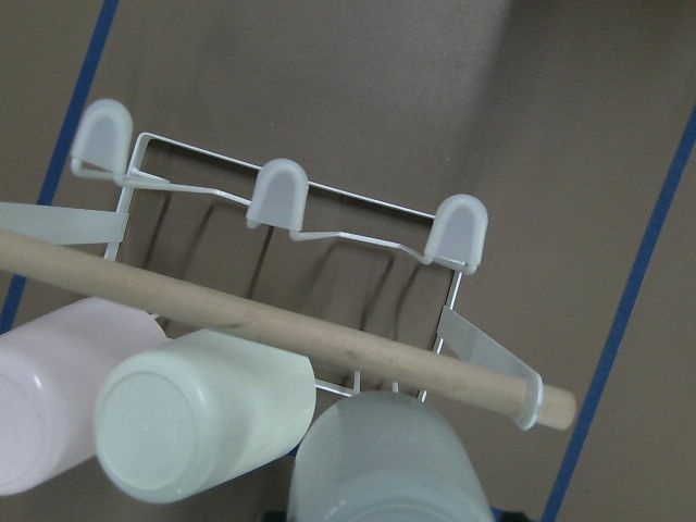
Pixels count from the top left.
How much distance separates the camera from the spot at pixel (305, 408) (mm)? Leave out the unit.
249
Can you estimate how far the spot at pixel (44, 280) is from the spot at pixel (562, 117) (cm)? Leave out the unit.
31.9
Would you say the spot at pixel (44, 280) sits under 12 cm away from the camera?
No.
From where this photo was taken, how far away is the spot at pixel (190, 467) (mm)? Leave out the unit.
187
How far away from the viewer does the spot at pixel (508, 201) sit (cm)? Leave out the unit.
34.4
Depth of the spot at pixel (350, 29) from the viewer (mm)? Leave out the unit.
339
